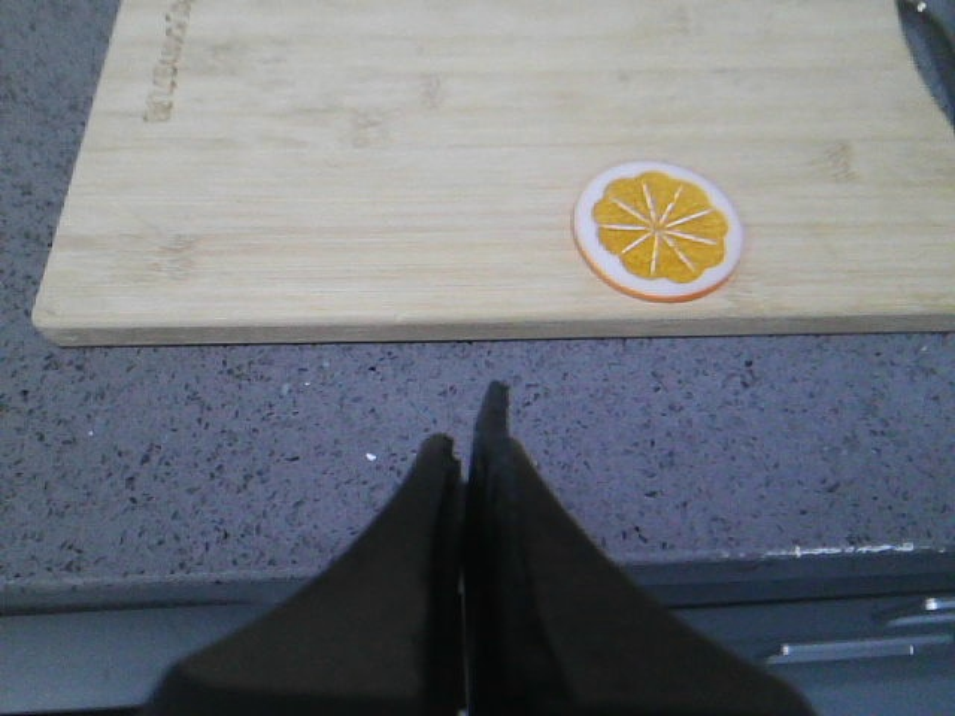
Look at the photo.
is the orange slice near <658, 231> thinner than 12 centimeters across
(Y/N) Y
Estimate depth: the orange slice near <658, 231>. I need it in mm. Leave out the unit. 253
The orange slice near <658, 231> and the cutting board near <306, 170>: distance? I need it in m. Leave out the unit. 0.129
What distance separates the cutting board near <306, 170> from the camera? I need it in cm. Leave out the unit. 27.0
